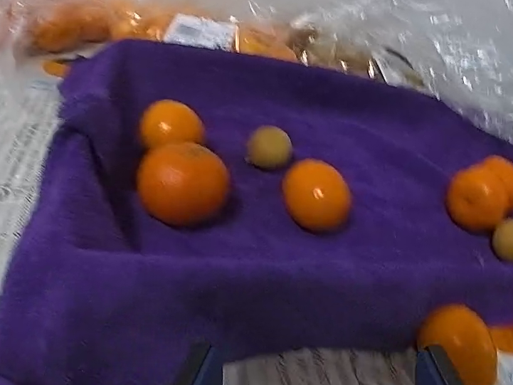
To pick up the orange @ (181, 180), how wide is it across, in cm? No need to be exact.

about 4 centimetres

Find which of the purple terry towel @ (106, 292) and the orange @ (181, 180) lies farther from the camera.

the orange

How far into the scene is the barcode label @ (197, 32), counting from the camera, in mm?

about 329 millimetres

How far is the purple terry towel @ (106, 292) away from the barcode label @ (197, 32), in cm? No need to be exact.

about 29 centimetres

